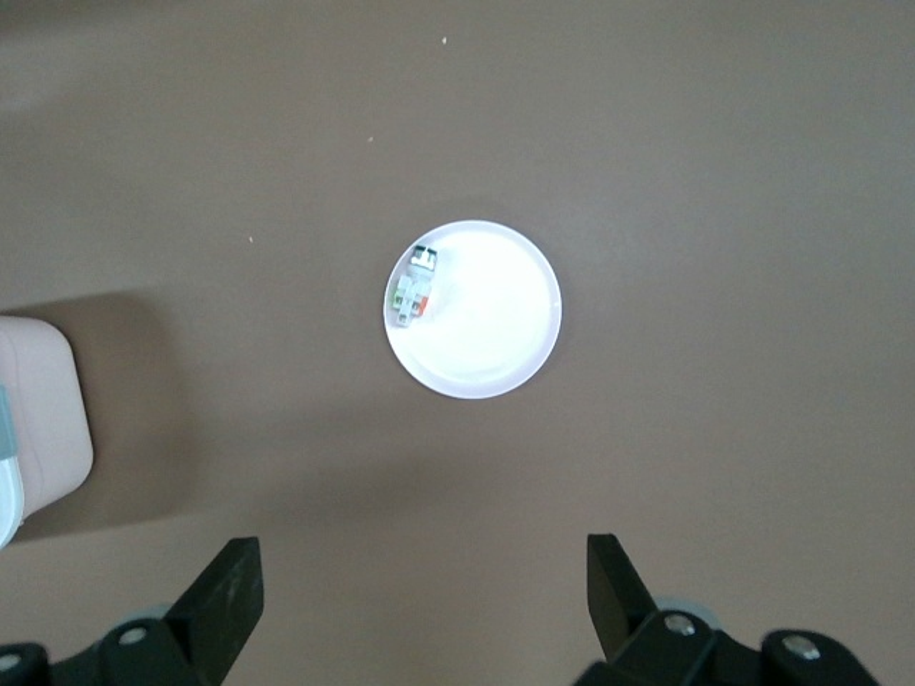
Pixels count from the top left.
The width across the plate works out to 185 mm.
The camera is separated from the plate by 591 mm.
